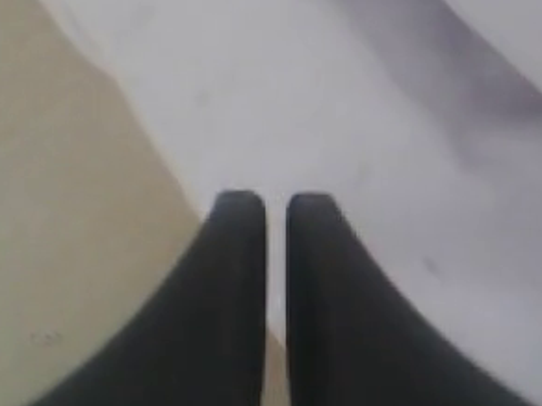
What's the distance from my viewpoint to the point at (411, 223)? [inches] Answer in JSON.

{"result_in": 8.2}

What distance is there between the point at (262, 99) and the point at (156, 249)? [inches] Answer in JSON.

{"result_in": 1.6}

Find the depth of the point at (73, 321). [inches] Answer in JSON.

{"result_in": 8.0}

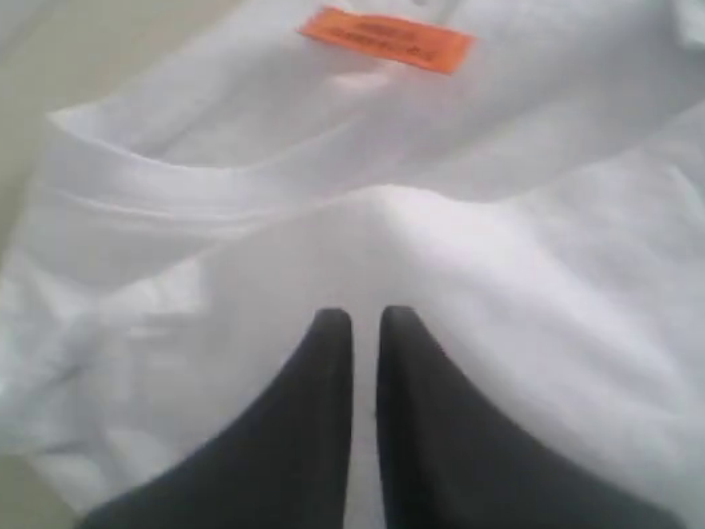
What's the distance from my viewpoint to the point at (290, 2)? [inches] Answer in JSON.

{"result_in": 8.5}

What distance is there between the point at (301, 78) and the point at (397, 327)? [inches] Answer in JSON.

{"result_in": 5.0}

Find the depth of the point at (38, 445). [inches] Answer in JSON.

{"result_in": 7.2}

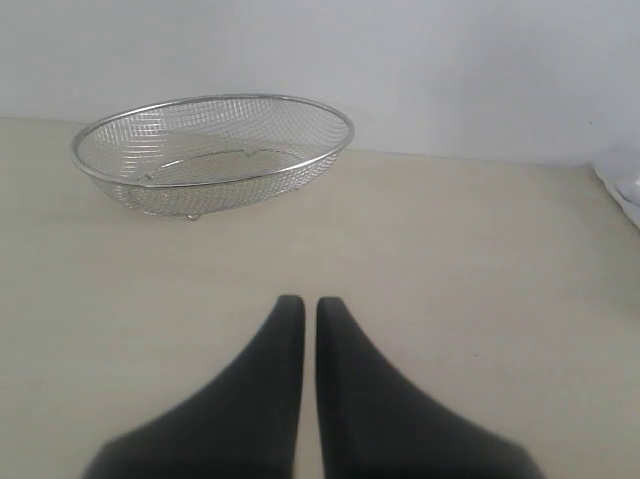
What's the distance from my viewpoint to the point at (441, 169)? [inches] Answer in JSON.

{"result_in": 25.5}

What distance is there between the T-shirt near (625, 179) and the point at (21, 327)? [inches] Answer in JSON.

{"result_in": 25.7}

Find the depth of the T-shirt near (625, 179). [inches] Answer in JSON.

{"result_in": 23.9}

